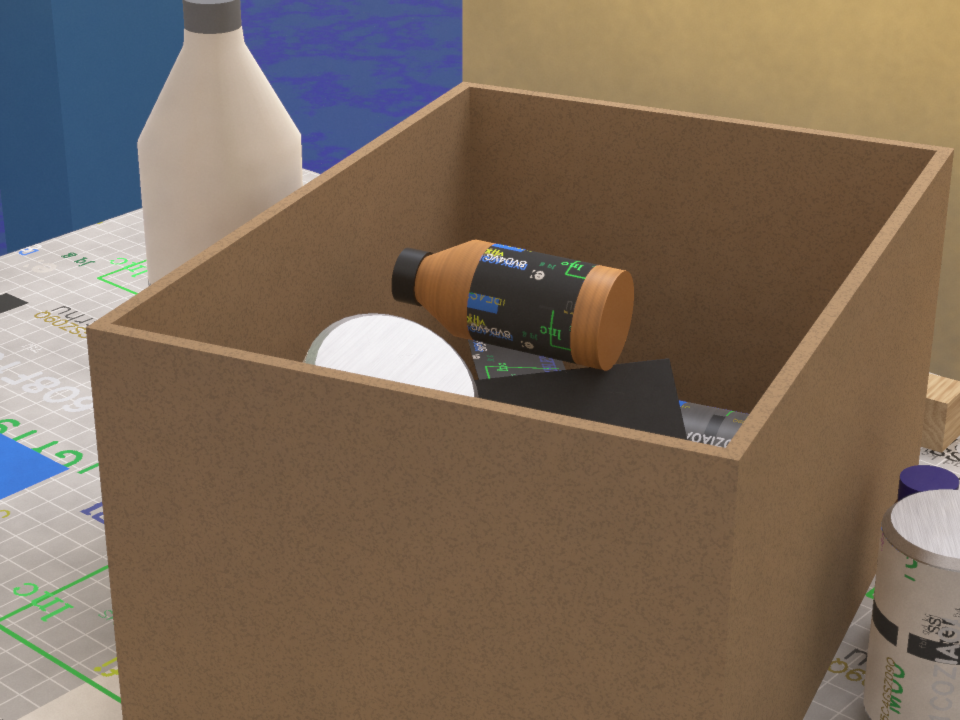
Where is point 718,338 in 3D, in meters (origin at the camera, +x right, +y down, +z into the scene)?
(0.145, -0.013, 1.170)

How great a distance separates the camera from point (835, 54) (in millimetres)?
1587

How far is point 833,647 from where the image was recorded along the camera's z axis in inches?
39.45

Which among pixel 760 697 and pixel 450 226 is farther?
pixel 450 226

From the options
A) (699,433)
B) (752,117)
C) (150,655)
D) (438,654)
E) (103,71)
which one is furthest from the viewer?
(103,71)

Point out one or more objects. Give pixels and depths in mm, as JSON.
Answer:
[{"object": "bottle", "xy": [521, 300], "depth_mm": 995}]

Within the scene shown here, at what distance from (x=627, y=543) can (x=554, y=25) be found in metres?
1.072

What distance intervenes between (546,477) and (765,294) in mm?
400

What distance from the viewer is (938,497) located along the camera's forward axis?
939 mm

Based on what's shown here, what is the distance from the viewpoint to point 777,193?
1117 mm

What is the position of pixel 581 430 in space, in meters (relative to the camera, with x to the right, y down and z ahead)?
(0.040, 0.028, 0.766)

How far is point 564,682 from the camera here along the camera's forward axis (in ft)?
2.689

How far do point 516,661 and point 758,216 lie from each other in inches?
15.65

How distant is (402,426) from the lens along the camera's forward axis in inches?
31.56

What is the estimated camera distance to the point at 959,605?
0.893 metres

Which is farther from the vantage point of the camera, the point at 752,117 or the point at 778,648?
the point at 752,117

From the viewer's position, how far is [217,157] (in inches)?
39.59

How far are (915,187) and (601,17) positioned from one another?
2.513ft
